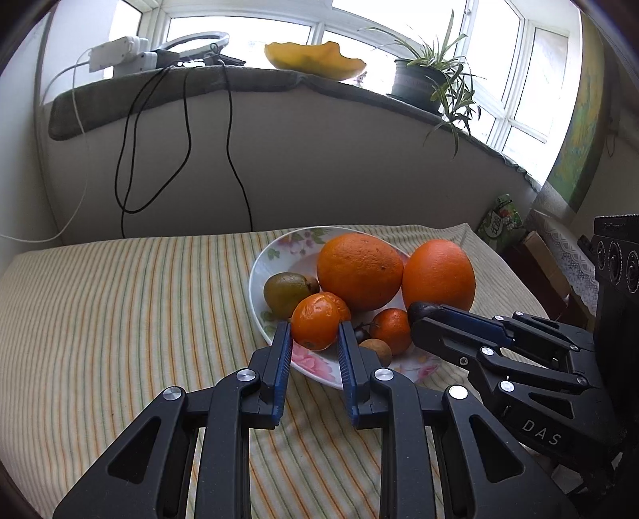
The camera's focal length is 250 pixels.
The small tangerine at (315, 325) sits 11.1 cm from the camera.
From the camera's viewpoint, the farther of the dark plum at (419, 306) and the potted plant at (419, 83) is the potted plant.
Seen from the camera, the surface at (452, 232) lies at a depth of 39.0 cm.
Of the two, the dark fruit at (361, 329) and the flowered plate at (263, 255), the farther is the flowered plate.
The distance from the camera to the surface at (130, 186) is 27.4 cm.
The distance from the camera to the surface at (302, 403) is 15.1 cm.
